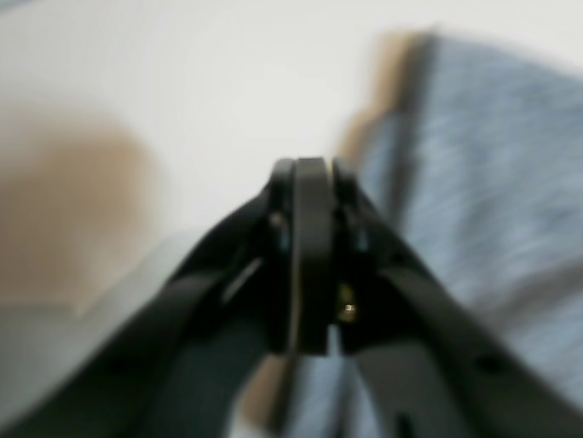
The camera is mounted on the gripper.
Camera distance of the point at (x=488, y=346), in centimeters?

I'd estimate 6.8cm.

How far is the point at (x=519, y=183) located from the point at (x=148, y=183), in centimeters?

Straight line: 15.4cm.

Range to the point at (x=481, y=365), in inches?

It's about 2.5in away.

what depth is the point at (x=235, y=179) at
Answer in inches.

It's about 7.6in away.

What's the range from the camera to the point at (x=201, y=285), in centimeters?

It's roughly 8.2cm from the lens.

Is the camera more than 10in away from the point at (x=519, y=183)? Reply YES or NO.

NO.

